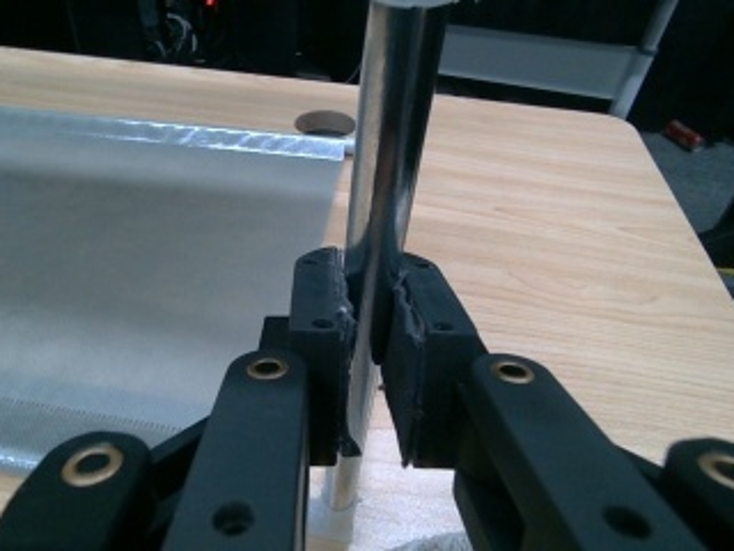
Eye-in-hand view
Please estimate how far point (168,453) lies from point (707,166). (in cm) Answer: Approximately 201.6 centimeters.
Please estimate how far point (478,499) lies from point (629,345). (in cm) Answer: Approximately 20.5 centimeters.
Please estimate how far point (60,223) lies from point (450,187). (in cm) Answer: Approximately 24.7 centimeters.
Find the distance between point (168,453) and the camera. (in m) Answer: The depth is 0.065 meters.
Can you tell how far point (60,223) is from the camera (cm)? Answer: I'd estimate 27.8 centimeters.
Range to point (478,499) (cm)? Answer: 7.4 centimeters.
